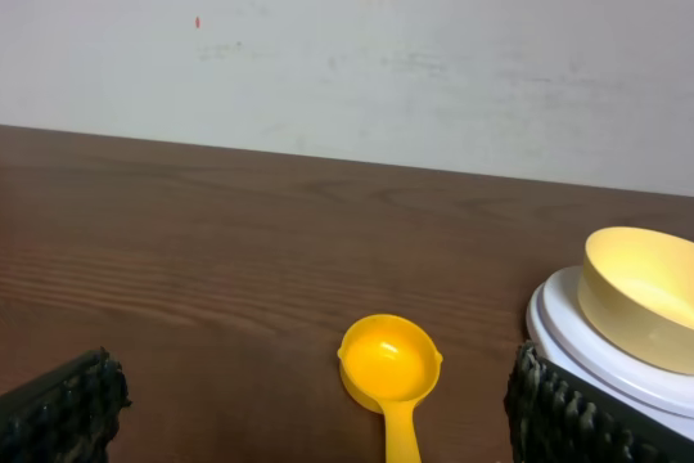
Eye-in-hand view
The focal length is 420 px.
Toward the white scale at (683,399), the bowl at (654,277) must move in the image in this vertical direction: down.
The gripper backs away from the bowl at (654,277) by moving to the left.
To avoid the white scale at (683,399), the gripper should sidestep left.
